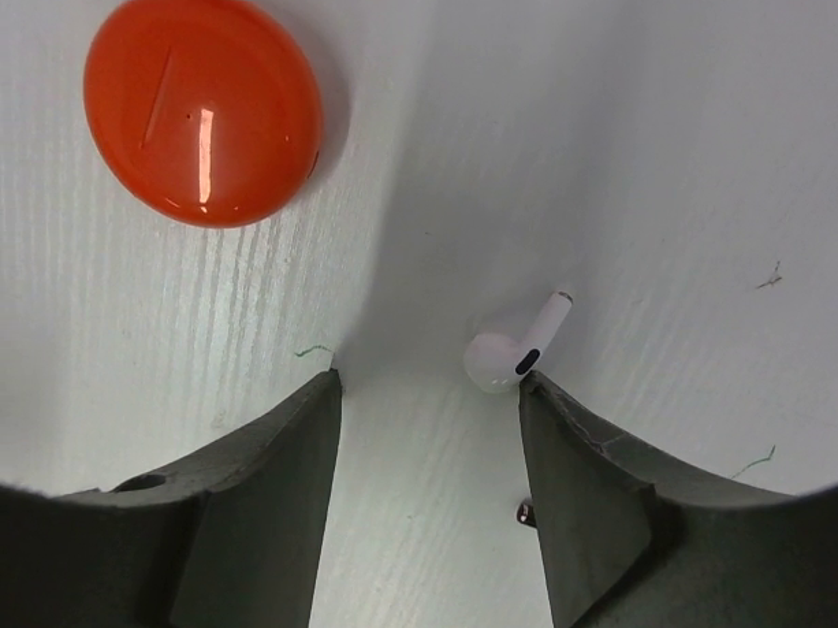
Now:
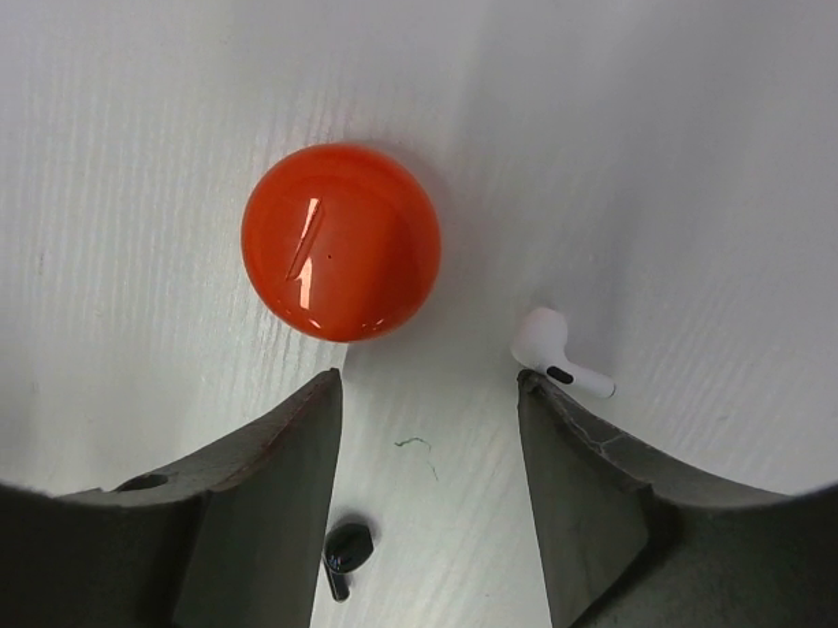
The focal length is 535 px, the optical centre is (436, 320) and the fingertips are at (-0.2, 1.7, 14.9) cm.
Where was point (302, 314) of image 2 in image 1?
[163, 191]
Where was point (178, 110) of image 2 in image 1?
out of view
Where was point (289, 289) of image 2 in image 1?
[143, 160]
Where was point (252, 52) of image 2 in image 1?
out of view
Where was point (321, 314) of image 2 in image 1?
[185, 189]
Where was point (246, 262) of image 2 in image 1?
[93, 128]
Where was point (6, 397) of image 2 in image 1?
out of view
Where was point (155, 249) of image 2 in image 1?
out of view
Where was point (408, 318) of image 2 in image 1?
[285, 201]
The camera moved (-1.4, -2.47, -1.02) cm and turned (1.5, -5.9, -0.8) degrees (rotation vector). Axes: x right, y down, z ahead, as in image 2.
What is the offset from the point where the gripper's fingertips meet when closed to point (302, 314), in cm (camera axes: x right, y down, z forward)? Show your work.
In image 1: (163, 191)
Lens distortion: small
With the camera's turn undone = (163, 191) rotated by (-1.5, 5.9, 0.8) degrees = (232, 208)
Parallax in y = 208 - 314 = -106 px
Pixels from centre = 208 - 320 = -112 px
Depth = (focal length * move down - pixels from centre * move ahead) / parallax = (535 * (-2.47) - (-112) * (-1.02)) / (-106) = (-1321.45 - 114.24) / (-106) = -1435.69 / (-106) = 13.5 cm
Right of the camera = (x - centre x) * depth / focal length = (302 - 436) * 13.5 / 535 = -3.4 cm
Down from the camera = (y - centre y) * depth / focal length = (314 - 320) * 13.5 / 535 = -0.2 cm
Offset = (right, down, depth) - fingertips = (-3.4, -0.2, 13.5) - (-0.2, 1.7, 14.9) = (-3.2, -1.9, -1.4) cm
Between the fingers? no
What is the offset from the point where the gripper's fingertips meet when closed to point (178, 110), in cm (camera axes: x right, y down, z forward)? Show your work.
In image 1: out of view, so can't triangulate
Depth ~ 13.7 cm
Right of the camera = (x - centre x) * depth / focal length = (178 - 436) * 13.7 / 535 = -6.6 cm
Down from the camera = (y - centre y) * depth / focal length = (110 - 320) * 13.7 / 535 = -5.4 cm
Offset = (right, down, depth) - fingertips = (-6.6, -5.4, 13.7) - (-0.2, 1.7, 14.9) = (-6.4, -7.1, -1.2) cm
Between the fingers? no
